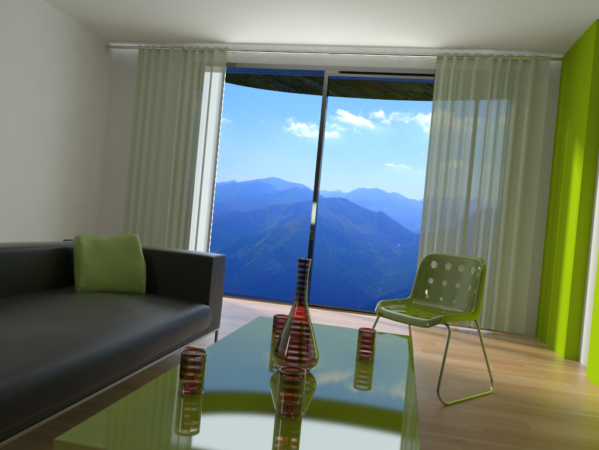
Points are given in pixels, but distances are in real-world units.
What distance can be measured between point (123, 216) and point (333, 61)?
2.76 meters

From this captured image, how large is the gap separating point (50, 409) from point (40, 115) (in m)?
3.77

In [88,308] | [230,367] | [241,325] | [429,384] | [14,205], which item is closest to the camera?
[230,367]

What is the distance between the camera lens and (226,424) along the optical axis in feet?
4.32

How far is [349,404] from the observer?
1.55 metres

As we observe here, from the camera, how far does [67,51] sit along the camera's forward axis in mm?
5039

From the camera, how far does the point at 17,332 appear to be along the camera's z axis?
6.29 ft

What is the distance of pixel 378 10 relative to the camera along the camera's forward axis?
4224 mm

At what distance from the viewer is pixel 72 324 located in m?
2.13

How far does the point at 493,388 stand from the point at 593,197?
188 centimetres

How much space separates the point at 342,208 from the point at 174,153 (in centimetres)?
640

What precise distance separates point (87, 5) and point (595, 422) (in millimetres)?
4979

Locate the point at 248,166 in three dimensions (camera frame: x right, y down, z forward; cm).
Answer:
(-112, -128, 1140)

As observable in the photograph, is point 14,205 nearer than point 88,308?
No

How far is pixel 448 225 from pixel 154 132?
10.5 feet

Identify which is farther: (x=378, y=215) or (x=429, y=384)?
(x=378, y=215)

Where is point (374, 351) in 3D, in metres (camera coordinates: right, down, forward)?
(0.30, 0.51, 2.09)

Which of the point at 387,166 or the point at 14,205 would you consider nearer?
the point at 14,205

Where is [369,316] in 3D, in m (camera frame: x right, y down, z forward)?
(0.69, 0.90, 5.11)

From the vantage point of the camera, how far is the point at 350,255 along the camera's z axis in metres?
11.4

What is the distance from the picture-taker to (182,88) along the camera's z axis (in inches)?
218

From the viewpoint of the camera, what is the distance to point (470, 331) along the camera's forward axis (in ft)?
15.7

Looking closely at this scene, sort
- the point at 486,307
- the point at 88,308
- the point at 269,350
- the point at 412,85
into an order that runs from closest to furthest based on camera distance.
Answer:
the point at 269,350 → the point at 88,308 → the point at 486,307 → the point at 412,85
